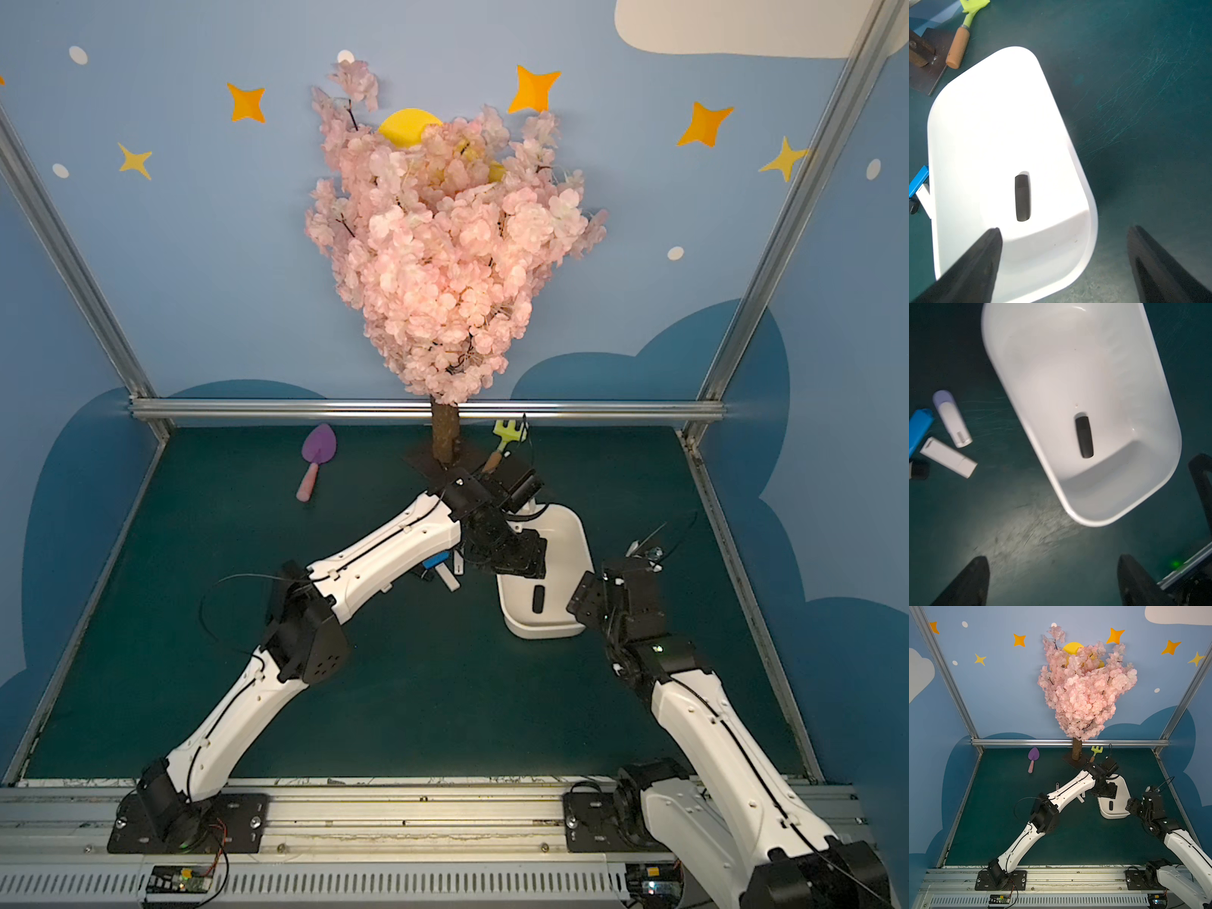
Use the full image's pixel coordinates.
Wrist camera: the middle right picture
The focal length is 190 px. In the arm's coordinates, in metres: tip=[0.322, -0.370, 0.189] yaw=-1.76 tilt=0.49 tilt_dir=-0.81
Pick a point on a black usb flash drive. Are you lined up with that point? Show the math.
Black usb flash drive: pixel (1084, 436)
Where the gripper would land: (1019, 472)
Gap right in the image: about 0.086 m
Gap up in the image: about 0.042 m
Image right, in the arm's axes = (cos(yaw), sin(yaw)) = (cos(-1.76), sin(-1.76)) = (-0.188, -0.982)
Image up, in the arm's axes = (-sin(yaw), cos(yaw)) = (0.982, -0.188)
Move = gap right * image right + gap up * image up = 0.086 * (-0.188, -0.982) + 0.042 * (0.982, -0.188) = (0.025, -0.092) m
Target = tip + move = (0.322, -0.370) + (0.025, -0.092) = (0.347, -0.462) m
Length of the move = sqrt(0.025^2 + (-0.092)^2) = 0.095 m
Lined up (within 0.02 m)? 0.095 >= 0.02, so no
